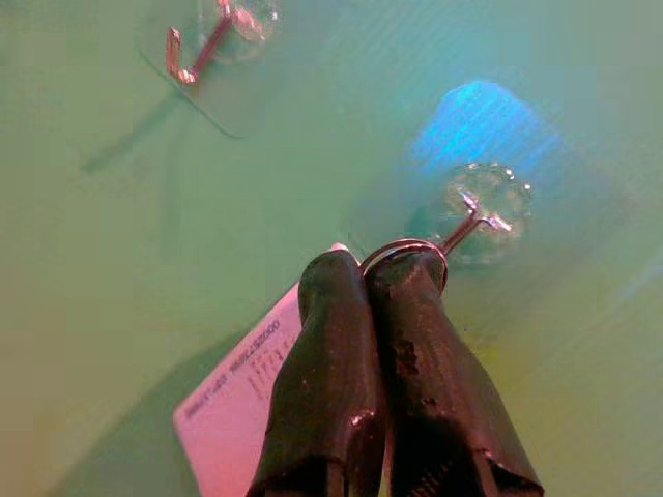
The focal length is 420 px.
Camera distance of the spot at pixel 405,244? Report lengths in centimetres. 9.6
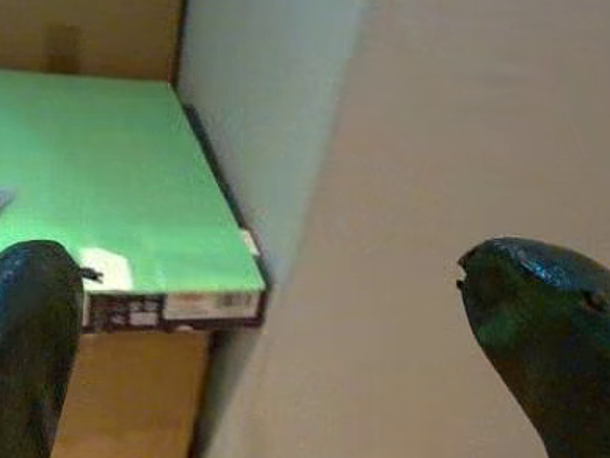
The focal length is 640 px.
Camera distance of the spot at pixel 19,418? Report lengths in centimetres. 6.9
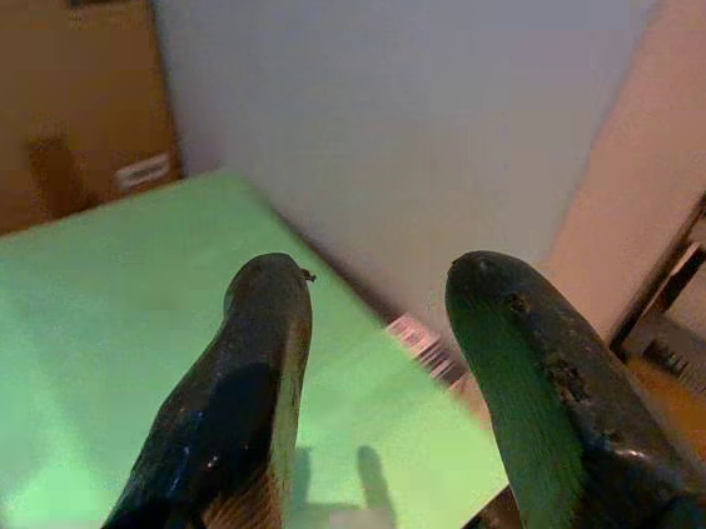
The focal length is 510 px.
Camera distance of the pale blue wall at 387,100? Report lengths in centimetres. 36.6
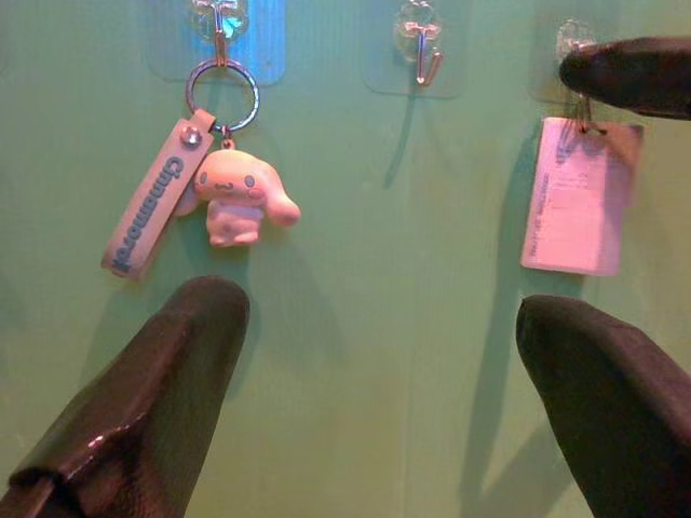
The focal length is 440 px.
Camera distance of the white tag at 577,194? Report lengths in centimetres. 23.6
